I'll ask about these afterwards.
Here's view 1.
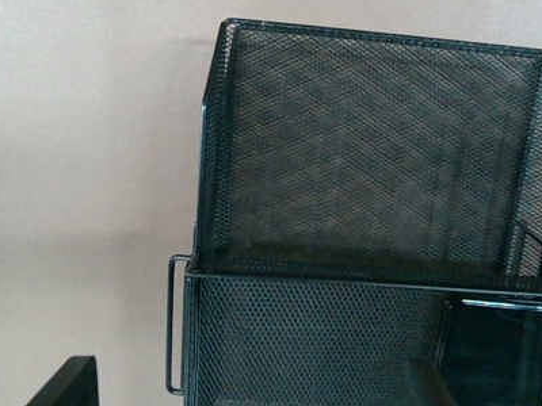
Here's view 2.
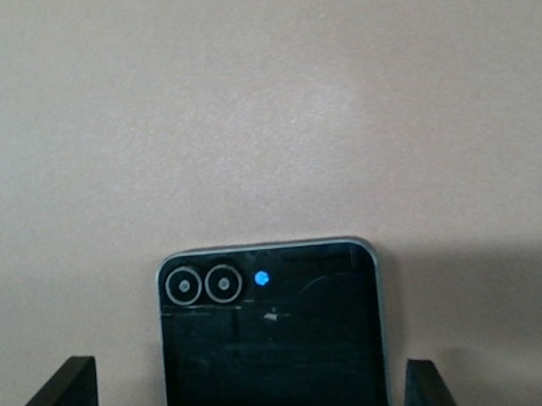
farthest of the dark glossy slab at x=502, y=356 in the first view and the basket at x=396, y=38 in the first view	the basket
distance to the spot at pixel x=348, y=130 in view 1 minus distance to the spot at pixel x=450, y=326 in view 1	10.5 cm
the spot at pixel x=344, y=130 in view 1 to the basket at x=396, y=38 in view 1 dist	8.1 cm
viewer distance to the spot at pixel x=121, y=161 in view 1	41.9 cm
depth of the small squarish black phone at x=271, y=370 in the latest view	17.6 cm
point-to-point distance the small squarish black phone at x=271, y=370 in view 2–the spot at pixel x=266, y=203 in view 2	5.6 cm
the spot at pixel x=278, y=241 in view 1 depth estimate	43.5 cm
